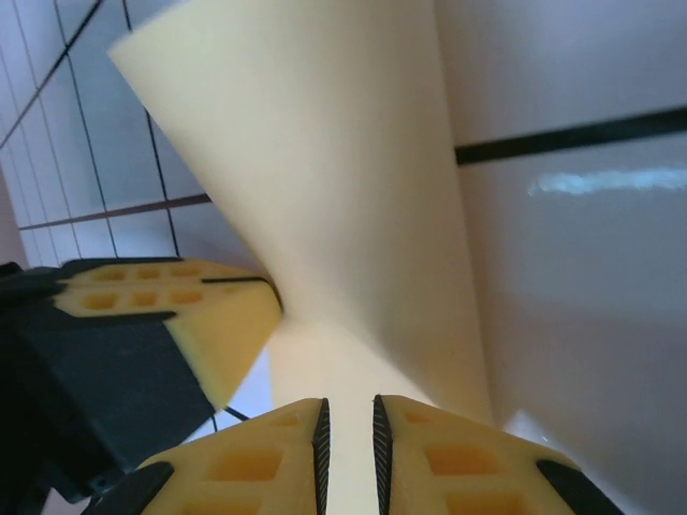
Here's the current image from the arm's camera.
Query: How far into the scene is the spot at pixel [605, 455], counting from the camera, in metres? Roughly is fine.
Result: In camera coordinates, the spot at pixel [605, 455] has a depth of 0.08 m.
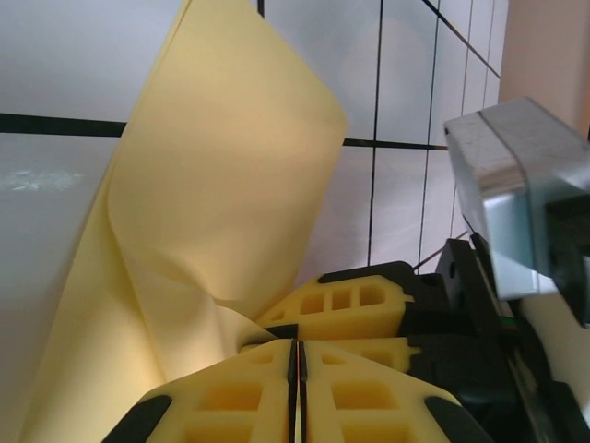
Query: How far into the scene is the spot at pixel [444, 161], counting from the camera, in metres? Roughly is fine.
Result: In camera coordinates, the spot at pixel [444, 161] has a depth of 0.34 m.
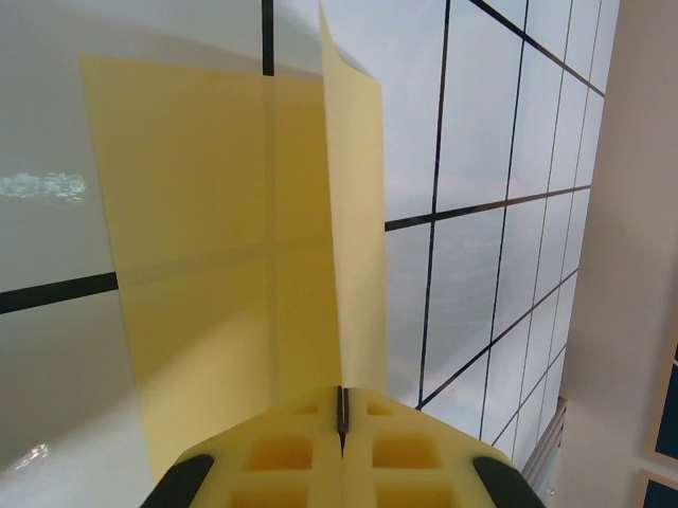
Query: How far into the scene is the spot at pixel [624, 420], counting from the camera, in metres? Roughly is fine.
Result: In camera coordinates, the spot at pixel [624, 420] has a depth of 0.57 m.
